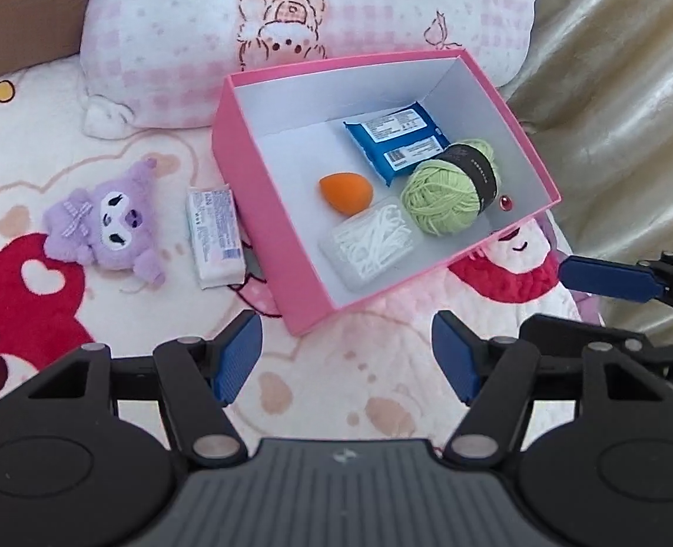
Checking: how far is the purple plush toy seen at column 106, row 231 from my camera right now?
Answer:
0.308 meters
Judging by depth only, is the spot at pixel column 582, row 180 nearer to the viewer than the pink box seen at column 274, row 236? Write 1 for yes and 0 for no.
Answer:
0
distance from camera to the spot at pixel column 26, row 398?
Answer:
0.066 meters
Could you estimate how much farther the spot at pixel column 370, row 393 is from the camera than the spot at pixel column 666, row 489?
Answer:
0.325 meters
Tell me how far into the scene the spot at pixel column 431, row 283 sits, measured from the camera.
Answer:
0.429 meters
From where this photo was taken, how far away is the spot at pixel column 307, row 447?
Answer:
0.066 meters
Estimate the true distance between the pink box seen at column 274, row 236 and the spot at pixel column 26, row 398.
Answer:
0.255 meters
